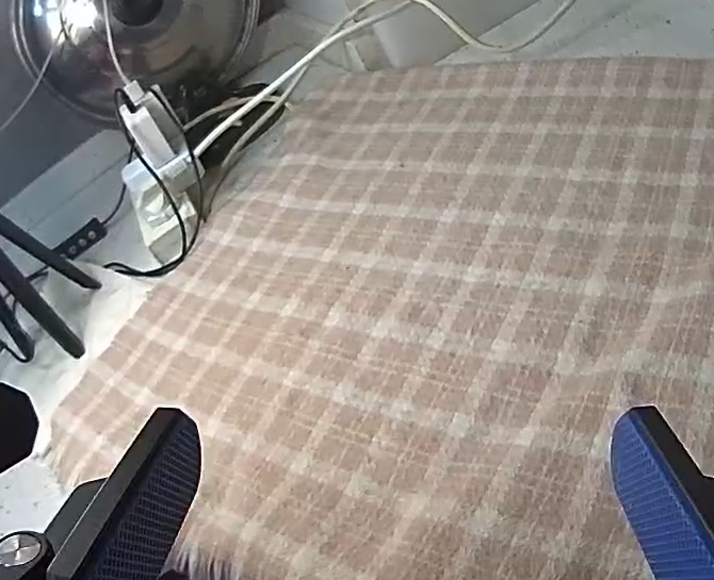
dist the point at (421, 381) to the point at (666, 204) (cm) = 17.9
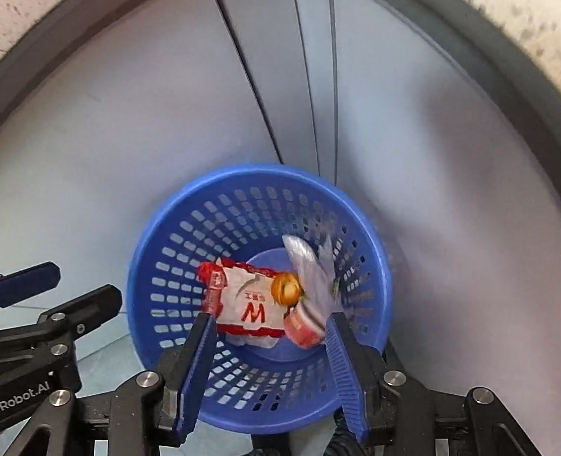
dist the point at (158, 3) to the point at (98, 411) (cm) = 19.2
